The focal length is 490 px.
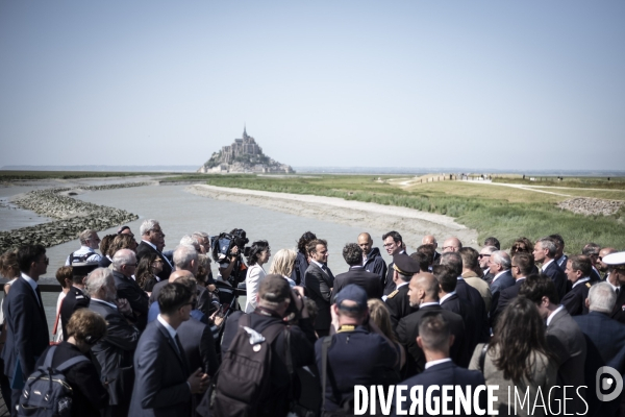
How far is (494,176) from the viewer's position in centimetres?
7556

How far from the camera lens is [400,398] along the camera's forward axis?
2.89 metres

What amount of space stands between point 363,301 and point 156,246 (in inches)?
162

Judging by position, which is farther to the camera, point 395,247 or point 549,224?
point 549,224

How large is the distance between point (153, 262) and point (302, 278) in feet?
6.55

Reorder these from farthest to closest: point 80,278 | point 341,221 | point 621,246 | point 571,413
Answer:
point 341,221
point 621,246
point 80,278
point 571,413

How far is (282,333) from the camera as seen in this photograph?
3.16m

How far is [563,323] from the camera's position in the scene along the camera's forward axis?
361 cm

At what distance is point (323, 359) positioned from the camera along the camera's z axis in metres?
3.20

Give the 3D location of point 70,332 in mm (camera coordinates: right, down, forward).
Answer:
(-1626, 829, 3281)

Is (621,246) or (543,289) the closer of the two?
(543,289)

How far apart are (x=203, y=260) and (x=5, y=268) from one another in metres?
1.79

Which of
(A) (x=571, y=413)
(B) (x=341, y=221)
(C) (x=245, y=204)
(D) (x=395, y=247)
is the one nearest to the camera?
(A) (x=571, y=413)

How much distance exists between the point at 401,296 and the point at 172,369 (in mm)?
2213

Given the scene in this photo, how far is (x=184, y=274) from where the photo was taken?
160 inches

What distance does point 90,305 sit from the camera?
384 centimetres

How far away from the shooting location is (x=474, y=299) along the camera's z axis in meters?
4.53

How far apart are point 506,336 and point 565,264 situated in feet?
12.9

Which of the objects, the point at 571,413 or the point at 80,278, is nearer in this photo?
the point at 571,413

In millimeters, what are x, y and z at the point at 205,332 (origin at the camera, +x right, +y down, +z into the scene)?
(-776, 898, 3555)

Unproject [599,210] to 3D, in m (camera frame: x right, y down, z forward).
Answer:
(17.32, 0.09, 29.50)

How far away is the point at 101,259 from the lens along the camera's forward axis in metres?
5.27

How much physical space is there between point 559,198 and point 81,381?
41109 millimetres
